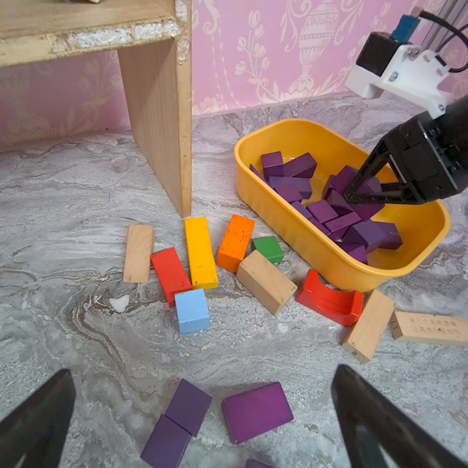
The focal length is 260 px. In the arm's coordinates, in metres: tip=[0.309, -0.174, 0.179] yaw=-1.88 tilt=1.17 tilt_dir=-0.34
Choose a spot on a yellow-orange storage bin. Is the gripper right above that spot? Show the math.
Yellow-orange storage bin: at (335, 260)
Going straight down, the gripper lands at: (192, 425)
Offset right in the image ≈ 0.144 m
Offset up in the image ≈ 0.129 m
Image right, in the arm's axes = (cos(yaw), sin(yaw)) = (cos(-1.88), sin(-1.88)) = (-0.304, -0.953)
Image up, in the arm's axes = (-sin(yaw), cos(yaw)) = (0.953, -0.304)
Move = offset right × image right + offset up × image up = 0.144 × (-0.304, -0.953) + 0.129 × (0.953, -0.304) = (0.079, -0.176) m
Target = tip + move = (0.309, -0.174) + (0.079, -0.176) = (0.388, -0.350) m
Length of the move = √(0.079² + (-0.176)²) = 0.193 m
Lined up (within 0.02 m)? 0.193 ≥ 0.02, so no
